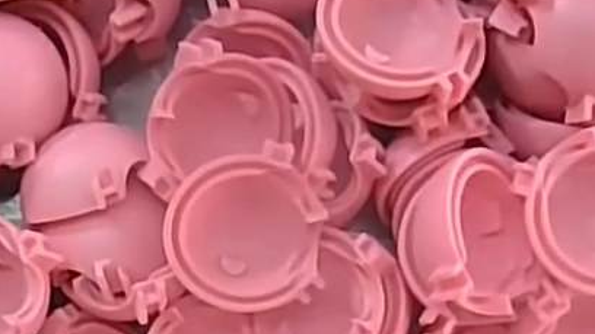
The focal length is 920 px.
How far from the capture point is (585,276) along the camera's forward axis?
16.6cm

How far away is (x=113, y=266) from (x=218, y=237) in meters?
0.021

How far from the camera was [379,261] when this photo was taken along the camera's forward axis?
17.1 centimetres

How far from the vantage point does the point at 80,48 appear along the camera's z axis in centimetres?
18.3

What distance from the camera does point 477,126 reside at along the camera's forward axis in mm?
178

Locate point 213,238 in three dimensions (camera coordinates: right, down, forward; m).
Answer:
(-0.016, 0.014, 0.175)

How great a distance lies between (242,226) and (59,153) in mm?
38

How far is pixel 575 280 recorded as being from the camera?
0.542 feet

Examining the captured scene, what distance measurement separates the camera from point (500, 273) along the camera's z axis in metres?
0.173

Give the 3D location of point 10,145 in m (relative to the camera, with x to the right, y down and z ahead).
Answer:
(-0.055, -0.004, 0.174)

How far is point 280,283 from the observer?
0.566 feet

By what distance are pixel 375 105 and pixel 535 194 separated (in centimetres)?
3.5

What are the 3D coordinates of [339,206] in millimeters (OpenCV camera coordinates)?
(8, 8, 180)

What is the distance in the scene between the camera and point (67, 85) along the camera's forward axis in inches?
7.17

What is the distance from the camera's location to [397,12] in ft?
0.599
